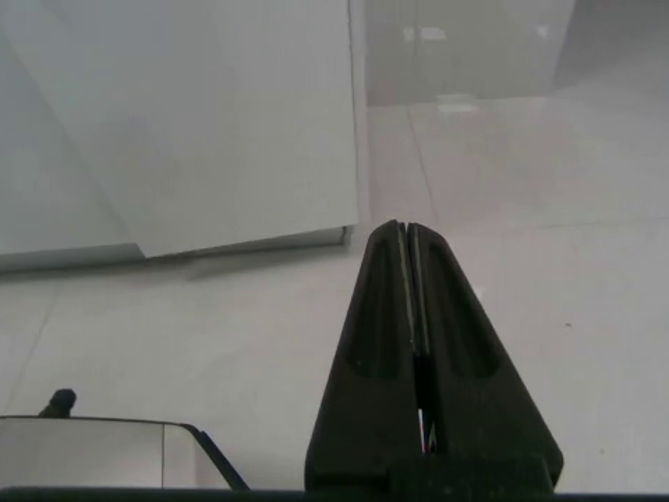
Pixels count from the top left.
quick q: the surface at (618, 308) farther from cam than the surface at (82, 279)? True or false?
False
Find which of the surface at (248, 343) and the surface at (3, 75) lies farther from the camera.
surface at (248, 343)
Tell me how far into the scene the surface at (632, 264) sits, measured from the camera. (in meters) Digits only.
0.890
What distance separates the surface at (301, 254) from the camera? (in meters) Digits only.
0.953
